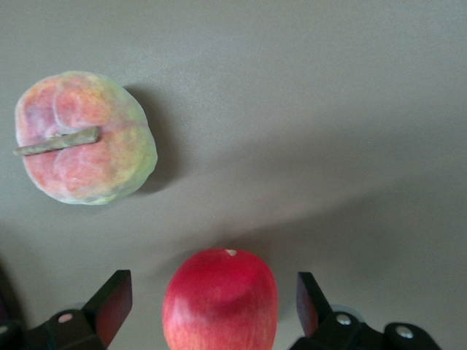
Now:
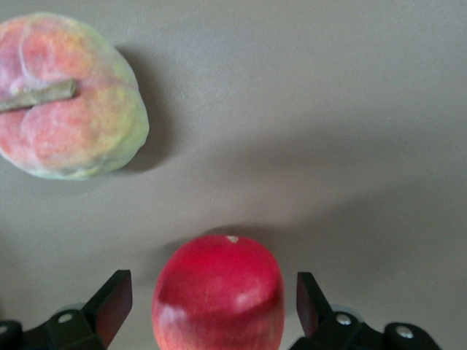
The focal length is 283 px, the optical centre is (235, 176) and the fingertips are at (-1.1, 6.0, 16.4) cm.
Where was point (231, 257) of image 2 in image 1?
[229, 269]
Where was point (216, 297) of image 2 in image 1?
[216, 304]
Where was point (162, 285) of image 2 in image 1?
[170, 294]
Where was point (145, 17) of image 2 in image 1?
[152, 60]
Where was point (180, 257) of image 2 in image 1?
[186, 269]
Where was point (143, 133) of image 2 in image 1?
[152, 163]
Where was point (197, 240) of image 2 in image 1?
[200, 254]
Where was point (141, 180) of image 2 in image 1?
[151, 200]
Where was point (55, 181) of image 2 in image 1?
[79, 206]
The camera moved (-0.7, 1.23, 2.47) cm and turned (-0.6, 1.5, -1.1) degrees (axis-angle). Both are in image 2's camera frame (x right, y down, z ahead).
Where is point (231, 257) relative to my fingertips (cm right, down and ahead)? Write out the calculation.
Same point in image 1: (229, 269)
Lens distortion: small
With the camera's turn undone = (229, 269) rotated by (0.6, -1.5, 1.1) degrees = (220, 266)
Parallax in x = 220 − 231 = -11 px
Pixels from centre = 220 − 235 = -15 px
Depth = (focal length × move right − pixels from centre × move ahead) ÷ parallax = (283 × (-0.7) − (-15) × 2.47) ÷ (-11) = (-198.1 − (-37.05)) ÷ (-11) = -161.05 ÷ (-11) = 14.6 cm
Right of the camera = (x − centre x) × depth ÷ focal length = (231 − 235) × 14.6 ÷ 283 = -0.2 cm
Down from the camera = (y − centre y) × depth ÷ focal length = (257 − 176) × 14.6 ÷ 283 = 4.2 cm
From the fingertips = (right, down, depth) − fingertips = (-0.2, 4.2, 14.6) − (-1.1, 6.0, 16.4) = (0.9, -1.8, -1.8) cm
Is that point where the fingertips would close? no
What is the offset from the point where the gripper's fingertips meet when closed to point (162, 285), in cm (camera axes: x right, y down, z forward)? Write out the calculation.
Same point in image 1: (170, 294)
Lens distortion: small
With the camera's turn undone = (170, 294) rotated by (0.6, -1.5, 1.1) degrees = (160, 290)
Parallax in y = 290 − 285 = 5 px, too small to triangulate
Estimated depth ≈ 14.6 cm
Right of the camera = (x − centre x) × depth ÷ focal length = (162 − 235) × 14.6 ÷ 283 = -3.8 cm
Down from the camera = (y − centre y) × depth ÷ focal length = (285 − 176) × 14.6 ÷ 283 = 5.6 cm
From the fingertips = (right, down, depth) − fingertips = (-3.8, 5.6, 14.6) − (-1.1, 6.0, 16.4) = (-2.7, -0.4, -1.8) cm
Is that point where the fingertips would close? maybe
